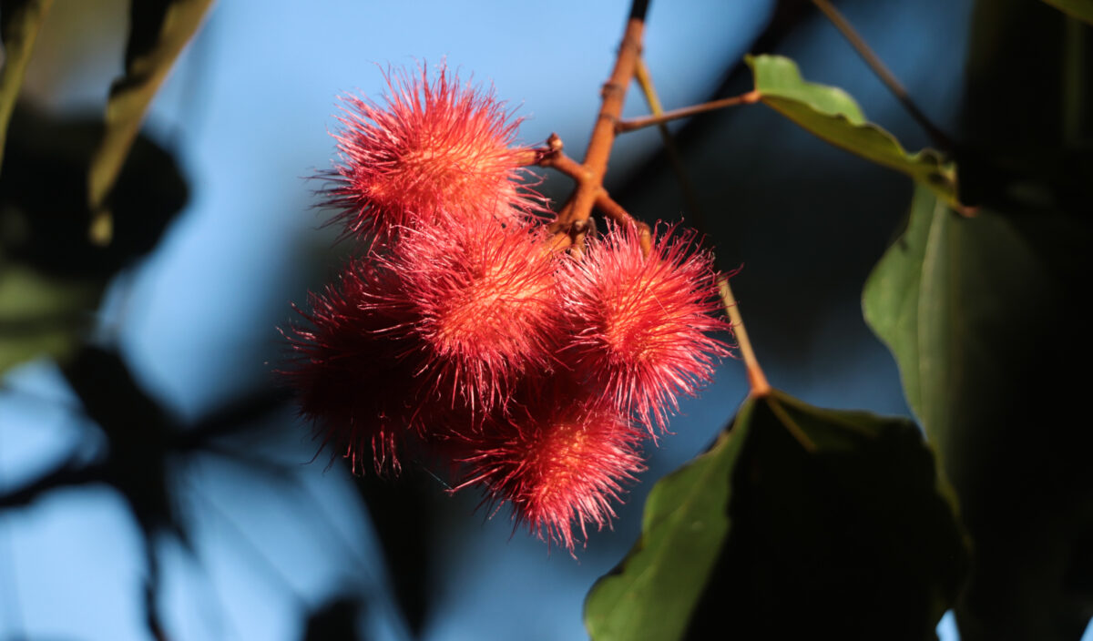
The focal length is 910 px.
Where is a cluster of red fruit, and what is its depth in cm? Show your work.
Pixel: (491, 316)
Opposite edges: (337, 132), (632, 476)
Span in pixels = √((632 - 337)² + (476 - 132)²) = 453 px
True span ≈ 9.2 cm
Depth = focal length · true span / span in pixels = 910 · 9.2 / 453 = 18.5 cm
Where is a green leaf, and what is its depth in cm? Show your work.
Pixel: (845, 122)
Opposite edges: (744, 59), (956, 198)
Span in pixels = √((956 - 744)² + (198 - 59)²) = 254 px
True span ≈ 6.1 cm
Depth = focal length · true span / span in pixels = 910 · 6.1 / 254 = 21.9 cm
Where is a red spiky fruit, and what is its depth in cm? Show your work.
Pixel: (426, 157)
Opposite edges: (326, 173), (515, 148)
Span in pixels = √((515 - 326)² + (173 - 148)²) = 191 px
True span ≈ 4.0 cm
Depth = focal length · true span / span in pixels = 910 · 4.0 / 191 = 19.1 cm
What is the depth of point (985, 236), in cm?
27.9
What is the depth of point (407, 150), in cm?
18.5
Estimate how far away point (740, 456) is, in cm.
23.1
